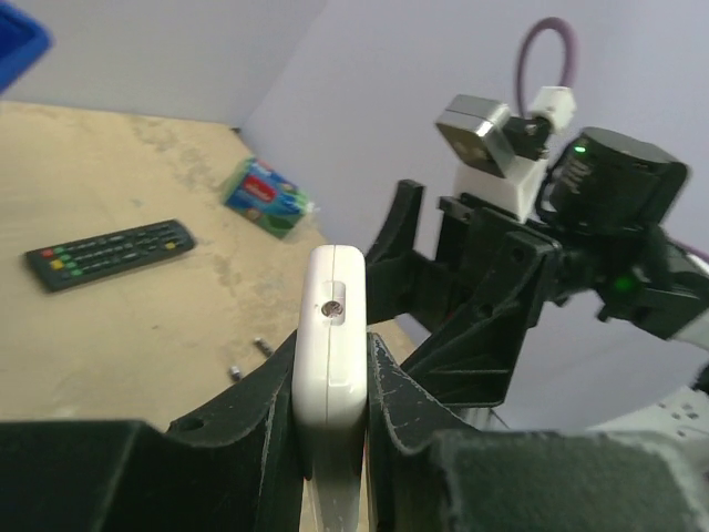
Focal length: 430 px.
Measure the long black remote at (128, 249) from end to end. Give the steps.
Actual size ≈ 17.8 cm
Edge pixels: (34, 273), (189, 234)
Size in pixels = sqrt((189 - 34)^2 + (273 - 234)^2) = 160 px
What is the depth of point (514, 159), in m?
0.237
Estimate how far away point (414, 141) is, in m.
0.783
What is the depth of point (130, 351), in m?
0.428
